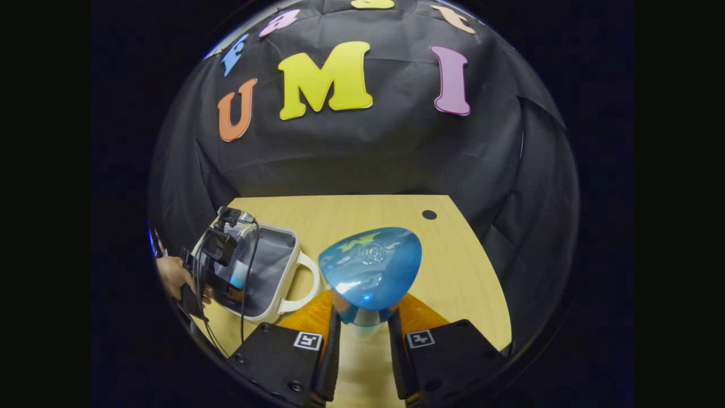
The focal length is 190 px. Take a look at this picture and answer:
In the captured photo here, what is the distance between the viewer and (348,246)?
0.085m

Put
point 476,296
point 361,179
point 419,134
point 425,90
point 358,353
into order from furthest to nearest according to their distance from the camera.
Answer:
point 361,179 > point 419,134 > point 425,90 > point 476,296 > point 358,353

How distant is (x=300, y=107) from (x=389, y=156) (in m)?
0.389

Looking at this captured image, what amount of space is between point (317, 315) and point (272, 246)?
0.438 meters

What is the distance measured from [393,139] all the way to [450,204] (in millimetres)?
367

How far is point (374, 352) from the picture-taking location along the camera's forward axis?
0.274 metres

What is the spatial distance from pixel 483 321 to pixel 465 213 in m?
0.670

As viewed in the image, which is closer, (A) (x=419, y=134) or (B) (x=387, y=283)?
(B) (x=387, y=283)

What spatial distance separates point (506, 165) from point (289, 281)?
0.979 m

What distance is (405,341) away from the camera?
0.073 meters

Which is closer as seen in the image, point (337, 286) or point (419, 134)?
point (337, 286)

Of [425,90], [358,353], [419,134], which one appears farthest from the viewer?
[419,134]

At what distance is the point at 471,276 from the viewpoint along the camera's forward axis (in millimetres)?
407

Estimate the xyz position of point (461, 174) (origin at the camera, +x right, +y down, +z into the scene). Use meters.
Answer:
(0.434, -0.221, 0.677)

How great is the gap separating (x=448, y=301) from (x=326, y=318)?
37.2cm

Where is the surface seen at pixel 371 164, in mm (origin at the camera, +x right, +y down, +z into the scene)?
(49, -239, 664)

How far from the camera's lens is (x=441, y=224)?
59.3cm

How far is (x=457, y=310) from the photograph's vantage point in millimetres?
330

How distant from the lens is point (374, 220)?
2.029 ft

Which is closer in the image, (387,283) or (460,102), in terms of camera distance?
(387,283)

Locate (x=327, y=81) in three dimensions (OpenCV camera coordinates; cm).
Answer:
(-10.5, -53.2, 45.4)

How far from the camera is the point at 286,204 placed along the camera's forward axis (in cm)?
72.4

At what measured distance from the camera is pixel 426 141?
58.6cm
